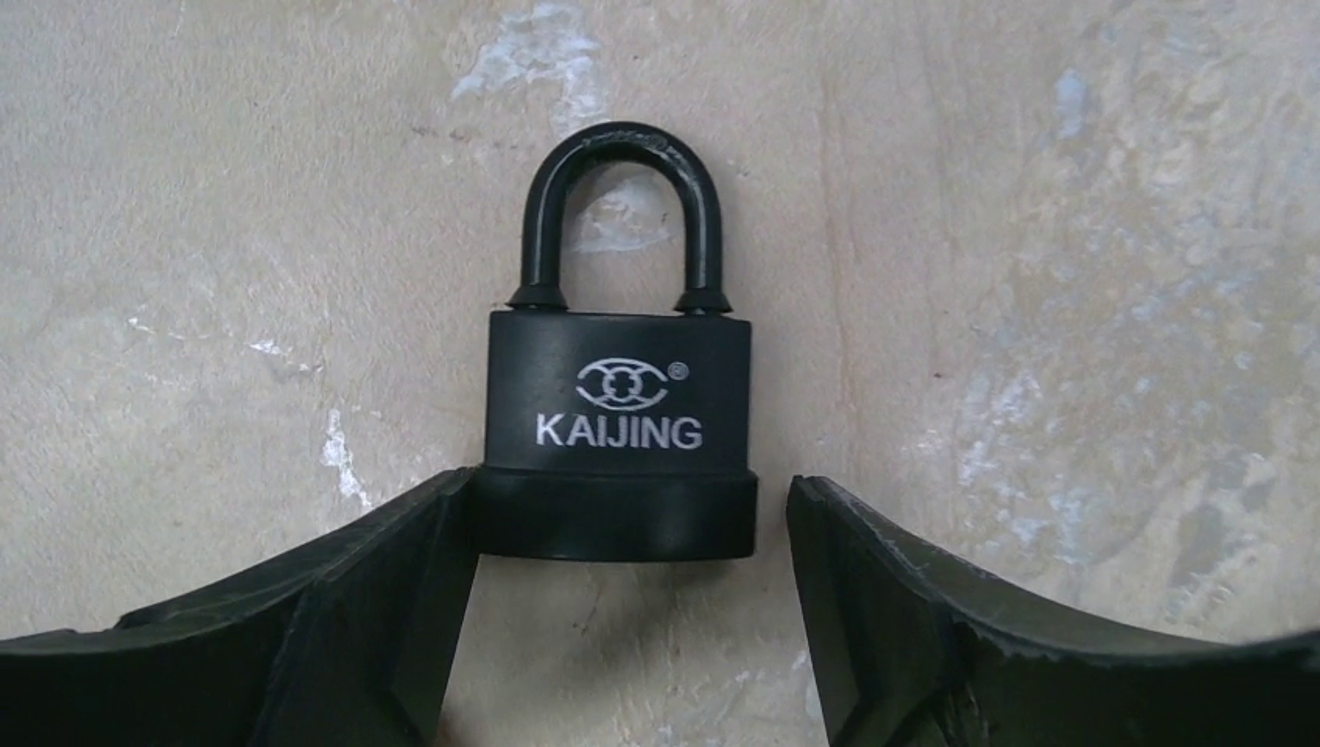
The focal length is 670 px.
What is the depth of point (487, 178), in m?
0.149
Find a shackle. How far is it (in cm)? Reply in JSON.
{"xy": [617, 140], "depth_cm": 13.9}
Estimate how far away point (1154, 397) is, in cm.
16.3
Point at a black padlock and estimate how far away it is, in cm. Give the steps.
Position in the image: (617, 481)
Opposite edges: (609, 561), (625, 122)
Span in pixels = sqrt((625 - 609)^2 + (561 - 122)^2) = 439 px
Physical span ≈ 8.8 cm
Distance from the camera = focal length * physical span / span in pixels = 670 * 8.8 / 439 = 13.4 cm
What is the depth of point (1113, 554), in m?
0.165
